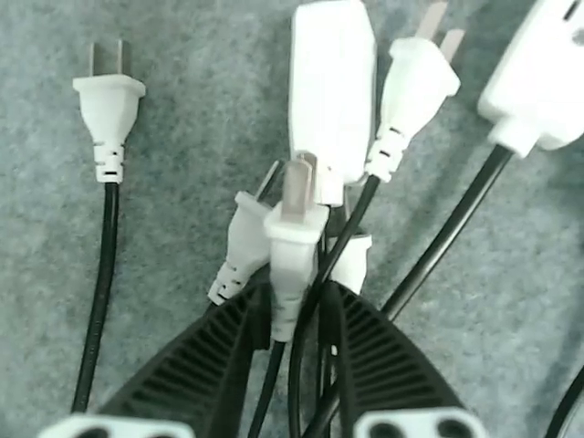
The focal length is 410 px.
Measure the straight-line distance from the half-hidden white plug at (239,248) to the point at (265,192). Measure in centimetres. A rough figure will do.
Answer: About 2 centimetres
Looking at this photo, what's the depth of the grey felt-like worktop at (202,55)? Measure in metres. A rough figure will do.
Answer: About 0.16 metres
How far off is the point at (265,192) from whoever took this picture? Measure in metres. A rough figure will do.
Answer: About 0.15 metres
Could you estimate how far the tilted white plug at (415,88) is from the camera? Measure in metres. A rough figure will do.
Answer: About 0.12 metres
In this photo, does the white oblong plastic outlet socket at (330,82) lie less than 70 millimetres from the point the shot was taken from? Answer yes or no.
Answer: No
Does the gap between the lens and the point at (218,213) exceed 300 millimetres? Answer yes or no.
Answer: No
